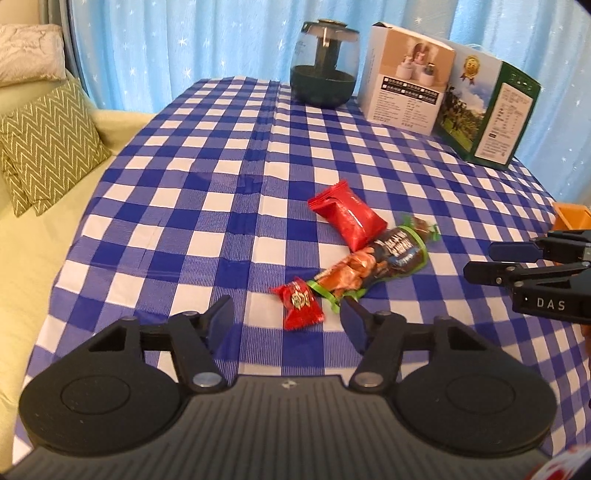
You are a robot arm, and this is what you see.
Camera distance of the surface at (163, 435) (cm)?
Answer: 4.0 cm
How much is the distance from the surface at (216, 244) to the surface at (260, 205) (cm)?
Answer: 6.3 cm
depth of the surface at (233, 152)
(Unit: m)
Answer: 0.319 m
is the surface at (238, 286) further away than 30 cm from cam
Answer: nope
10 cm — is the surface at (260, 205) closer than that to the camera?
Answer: nope
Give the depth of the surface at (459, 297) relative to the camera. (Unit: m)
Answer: 0.213 m
